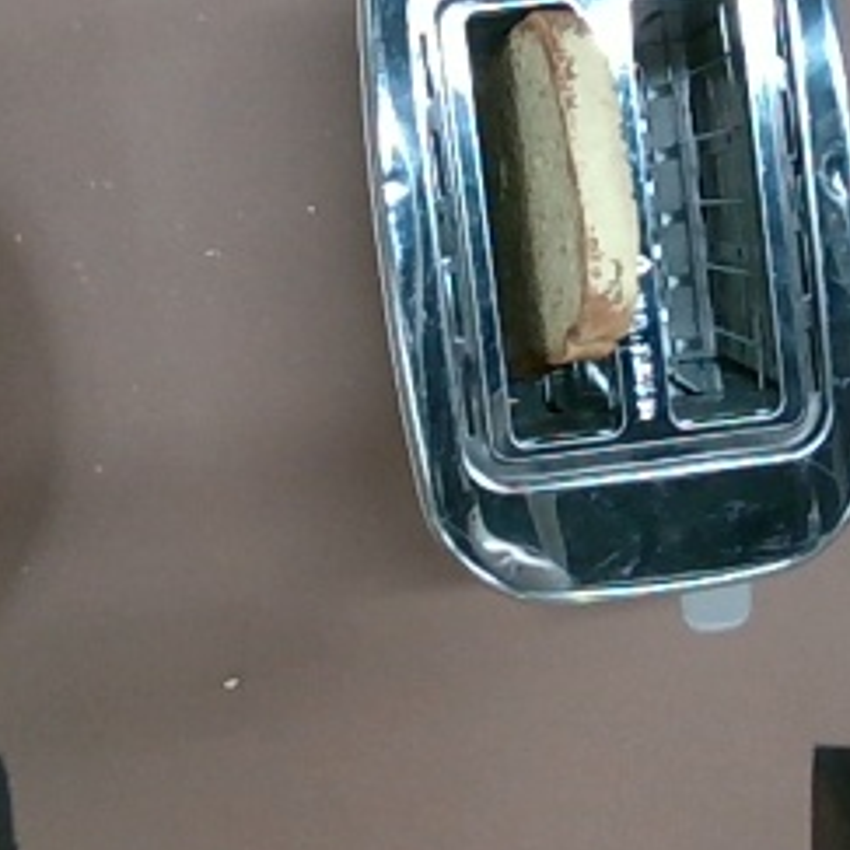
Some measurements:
| estimated depth of the bread | 41.2 cm |
| object length the bread | 11.0 cm |
